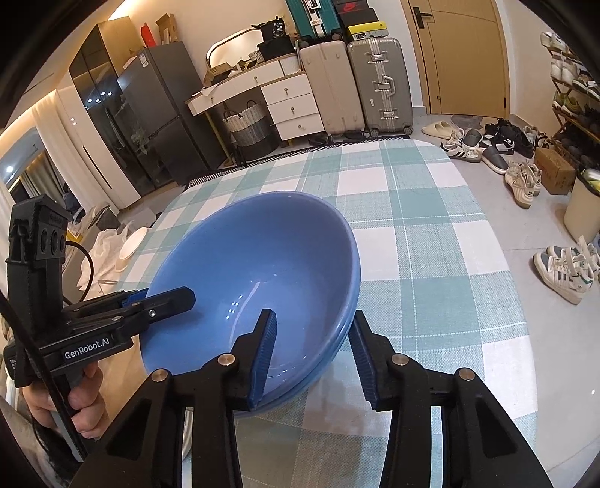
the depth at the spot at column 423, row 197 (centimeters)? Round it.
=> Around 30 cm.
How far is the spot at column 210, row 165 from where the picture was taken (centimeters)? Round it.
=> Around 203 cm.
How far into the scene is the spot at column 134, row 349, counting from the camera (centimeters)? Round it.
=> Around 25 cm.
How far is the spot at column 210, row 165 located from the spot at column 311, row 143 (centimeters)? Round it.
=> Around 105 cm.
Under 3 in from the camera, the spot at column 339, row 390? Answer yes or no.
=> No.
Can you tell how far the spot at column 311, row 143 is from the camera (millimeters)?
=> Around 1775 mm.
